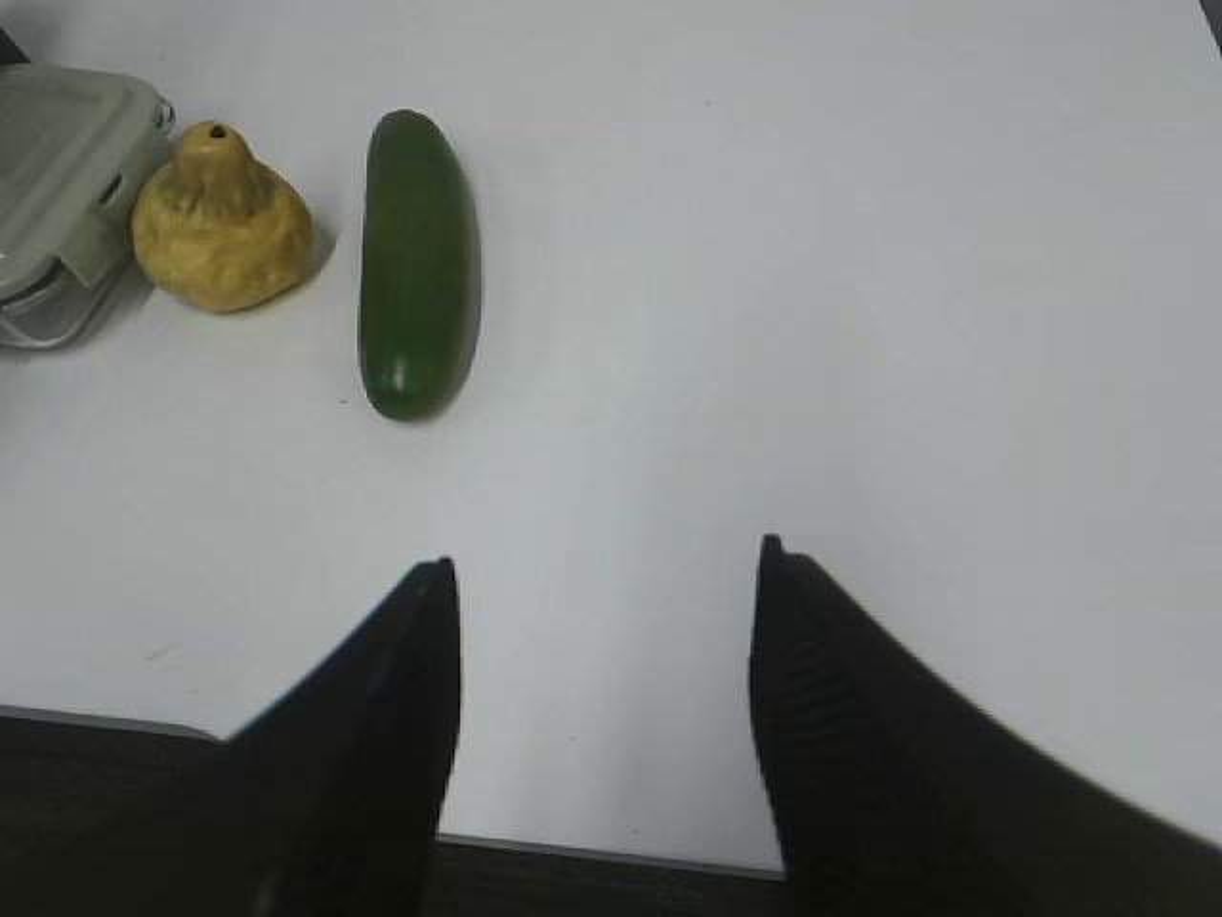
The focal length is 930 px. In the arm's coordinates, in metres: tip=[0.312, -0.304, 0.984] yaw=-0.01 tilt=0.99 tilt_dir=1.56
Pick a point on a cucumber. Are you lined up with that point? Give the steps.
Cucumber: pixel (415, 258)
Going straight down, the gripper lands at: (599, 862)
Gap right in the picture ~ -0.076 m
Gap up in the picture ~ 0.234 m
Picture right, in the arm's axes = (cos(yaw), sin(yaw)) = (cos(-0.01), sin(-0.01)) = (1.000, -0.010)
Picture up, in the arm's axes = (-sin(yaw), cos(yaw)) = (0.010, 1.000)
Move = gap right * picture right + gap up * picture up = -0.076 * (1.000, -0.010) + 0.234 * (0.010, 1.000) = (-0.074, 0.235) m
Goal = tip + move = (0.312, -0.304) + (-0.074, 0.235) = (0.238, -0.069) m
Distance to move = sqrt((-0.074)**2 + 0.235**2) = 0.246 m
Lined up (within 0.02 m)? 0.246 >= 0.02, so no
